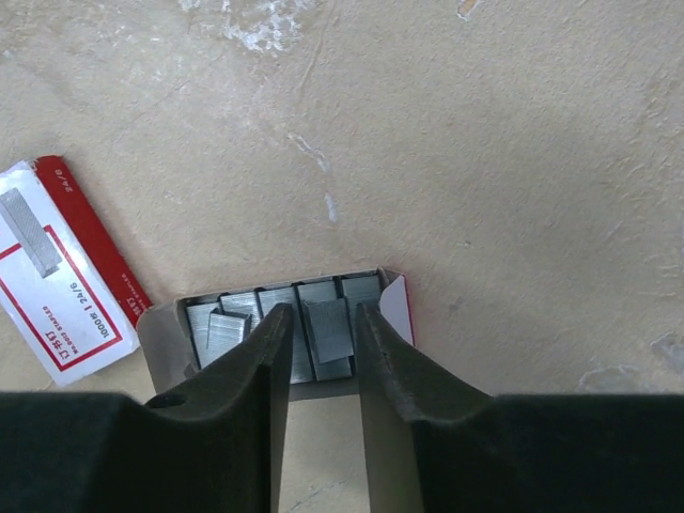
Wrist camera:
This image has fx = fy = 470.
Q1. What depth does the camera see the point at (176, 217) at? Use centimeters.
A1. 15.5 cm

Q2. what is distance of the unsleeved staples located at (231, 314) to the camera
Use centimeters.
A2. 15.6 cm

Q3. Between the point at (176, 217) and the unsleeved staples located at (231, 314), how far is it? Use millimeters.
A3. 37 mm

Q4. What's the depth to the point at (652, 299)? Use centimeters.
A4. 15.5 cm

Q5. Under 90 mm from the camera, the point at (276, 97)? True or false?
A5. False

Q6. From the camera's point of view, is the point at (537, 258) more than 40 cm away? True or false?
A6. False

